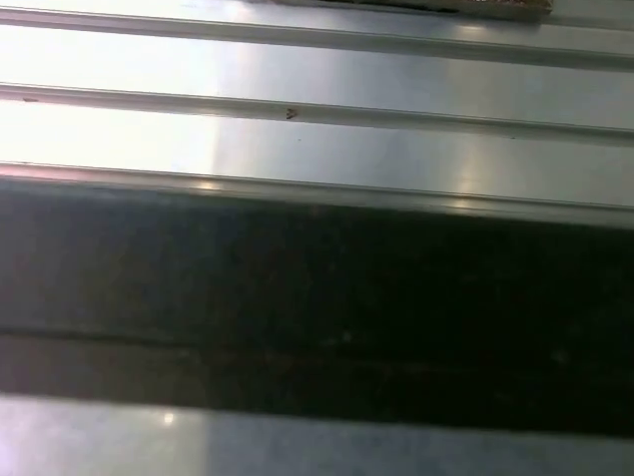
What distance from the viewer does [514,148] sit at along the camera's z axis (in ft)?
0.666

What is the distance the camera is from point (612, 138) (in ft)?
0.674

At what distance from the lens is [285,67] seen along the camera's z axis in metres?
0.202

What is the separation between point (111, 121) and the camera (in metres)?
0.201

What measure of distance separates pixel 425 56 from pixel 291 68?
6.9 cm

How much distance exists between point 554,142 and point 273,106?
0.477 feet

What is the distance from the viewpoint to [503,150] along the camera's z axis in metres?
0.203

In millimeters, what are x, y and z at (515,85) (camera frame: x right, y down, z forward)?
(102, -78, 203)

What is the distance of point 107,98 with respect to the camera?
0.202m

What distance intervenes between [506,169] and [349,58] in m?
0.098

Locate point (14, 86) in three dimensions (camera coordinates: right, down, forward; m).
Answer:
(-0.152, -0.076, 0.198)

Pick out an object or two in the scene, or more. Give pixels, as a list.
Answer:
- broad dark band (328, 318)
- pale strip (398, 454)

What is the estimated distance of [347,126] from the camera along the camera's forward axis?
0.203 metres

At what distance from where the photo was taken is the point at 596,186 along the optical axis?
20.1 cm

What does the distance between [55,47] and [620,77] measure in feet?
0.950
